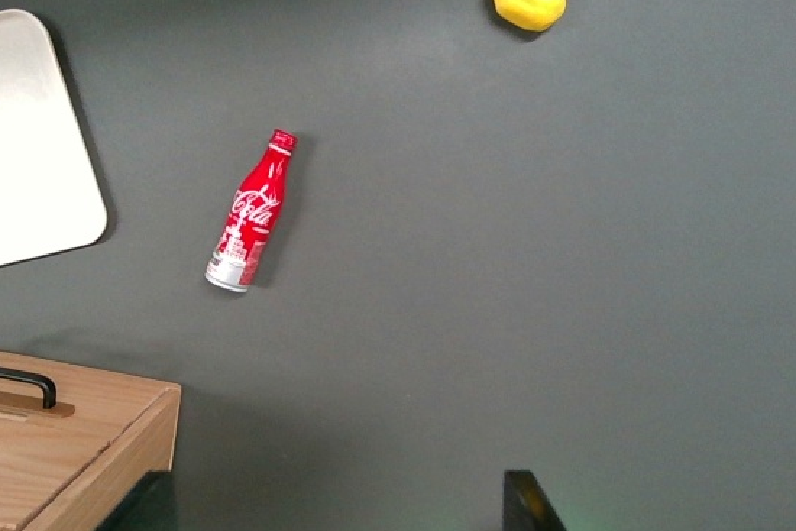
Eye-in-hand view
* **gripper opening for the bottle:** 5.1 centimeters
